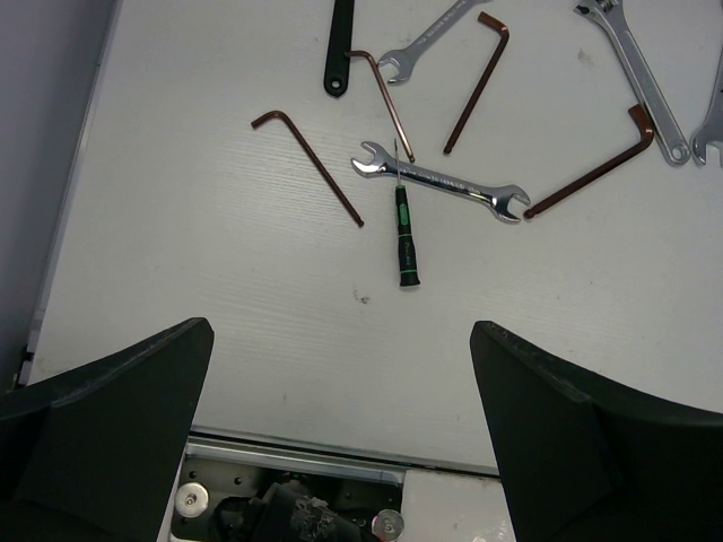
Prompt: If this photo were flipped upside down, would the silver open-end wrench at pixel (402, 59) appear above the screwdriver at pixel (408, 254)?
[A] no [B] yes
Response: [A]

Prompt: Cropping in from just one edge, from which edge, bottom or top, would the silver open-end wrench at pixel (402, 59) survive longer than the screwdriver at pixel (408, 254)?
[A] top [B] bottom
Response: [B]

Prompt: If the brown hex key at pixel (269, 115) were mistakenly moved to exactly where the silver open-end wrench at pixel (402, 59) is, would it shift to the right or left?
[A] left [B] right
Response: [B]

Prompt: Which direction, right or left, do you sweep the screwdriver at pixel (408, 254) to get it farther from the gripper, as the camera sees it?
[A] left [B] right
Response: [B]

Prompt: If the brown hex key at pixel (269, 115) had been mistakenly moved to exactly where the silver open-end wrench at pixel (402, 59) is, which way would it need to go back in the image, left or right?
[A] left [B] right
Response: [A]

